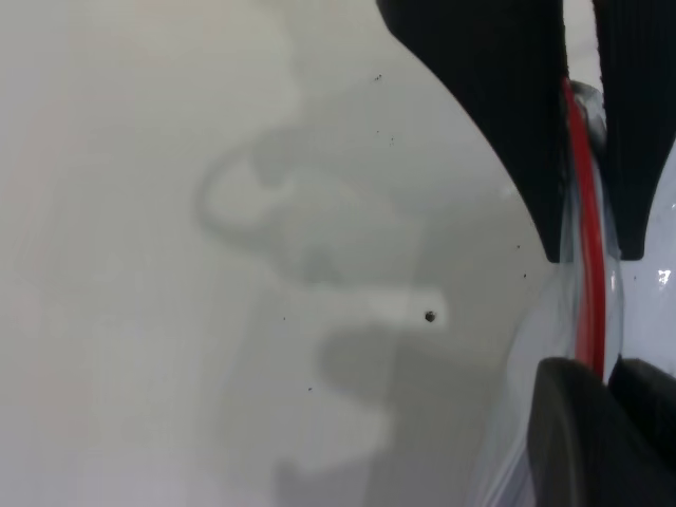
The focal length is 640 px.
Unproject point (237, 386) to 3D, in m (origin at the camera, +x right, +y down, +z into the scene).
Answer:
(-0.048, 0.055, 0.285)

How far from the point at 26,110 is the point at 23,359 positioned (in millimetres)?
124

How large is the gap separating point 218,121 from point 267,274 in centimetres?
8.1

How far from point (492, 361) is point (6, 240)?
0.235 m

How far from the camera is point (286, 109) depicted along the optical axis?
0.316 metres

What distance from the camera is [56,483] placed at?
286mm

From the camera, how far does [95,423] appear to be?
28.9cm

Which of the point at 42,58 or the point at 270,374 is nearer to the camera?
the point at 270,374

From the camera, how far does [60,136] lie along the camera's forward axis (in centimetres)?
32.2

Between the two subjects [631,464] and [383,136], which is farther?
[383,136]

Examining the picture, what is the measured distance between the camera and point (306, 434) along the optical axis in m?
0.278

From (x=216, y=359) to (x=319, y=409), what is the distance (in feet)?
0.169

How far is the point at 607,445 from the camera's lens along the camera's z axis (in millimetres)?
96

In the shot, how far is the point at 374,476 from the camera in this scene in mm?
272

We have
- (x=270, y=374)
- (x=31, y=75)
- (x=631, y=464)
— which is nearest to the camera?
(x=631, y=464)

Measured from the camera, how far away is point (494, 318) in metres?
0.286

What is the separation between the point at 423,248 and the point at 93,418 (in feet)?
0.543

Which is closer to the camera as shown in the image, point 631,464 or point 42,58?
point 631,464

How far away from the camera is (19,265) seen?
0.310 metres

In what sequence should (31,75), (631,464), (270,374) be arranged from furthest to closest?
(31,75)
(270,374)
(631,464)

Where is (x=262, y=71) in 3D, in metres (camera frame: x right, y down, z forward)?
(-0.041, -0.094, 0.321)

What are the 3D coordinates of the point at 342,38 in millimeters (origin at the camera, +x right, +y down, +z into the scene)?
(-1, -110, 320)

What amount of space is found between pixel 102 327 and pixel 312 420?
0.349 feet
